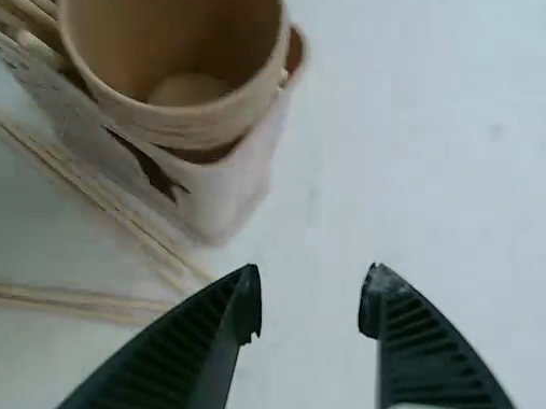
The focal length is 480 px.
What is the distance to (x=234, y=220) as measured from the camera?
310 millimetres

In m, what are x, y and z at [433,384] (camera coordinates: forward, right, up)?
(0.086, 0.029, -0.032)

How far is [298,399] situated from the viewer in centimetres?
30.7

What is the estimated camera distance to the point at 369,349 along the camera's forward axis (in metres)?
0.321

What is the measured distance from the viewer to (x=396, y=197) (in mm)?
353

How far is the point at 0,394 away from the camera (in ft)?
0.940

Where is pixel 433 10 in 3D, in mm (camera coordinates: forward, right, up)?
(406, 134, 162)

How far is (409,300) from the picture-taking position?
4.54 inches

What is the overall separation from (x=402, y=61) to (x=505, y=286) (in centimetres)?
18.8

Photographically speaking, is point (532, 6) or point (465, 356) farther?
point (532, 6)

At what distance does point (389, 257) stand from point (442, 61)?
0.170 meters

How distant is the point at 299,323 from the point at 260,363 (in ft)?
0.118

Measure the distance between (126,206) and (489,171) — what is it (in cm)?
26.7

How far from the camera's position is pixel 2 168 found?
320 millimetres

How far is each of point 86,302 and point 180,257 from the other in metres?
0.063

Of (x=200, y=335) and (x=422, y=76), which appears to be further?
(x=422, y=76)

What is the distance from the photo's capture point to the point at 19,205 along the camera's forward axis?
316 millimetres

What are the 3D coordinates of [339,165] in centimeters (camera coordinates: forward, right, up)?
(35.4, 4.9, 2.9)

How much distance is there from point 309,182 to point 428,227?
9.2 centimetres

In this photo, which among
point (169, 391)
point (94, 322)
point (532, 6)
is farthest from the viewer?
point (532, 6)

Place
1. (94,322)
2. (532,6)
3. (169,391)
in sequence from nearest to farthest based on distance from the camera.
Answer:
(169,391) → (94,322) → (532,6)

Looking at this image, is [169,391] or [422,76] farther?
[422,76]

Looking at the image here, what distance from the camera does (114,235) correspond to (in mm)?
319
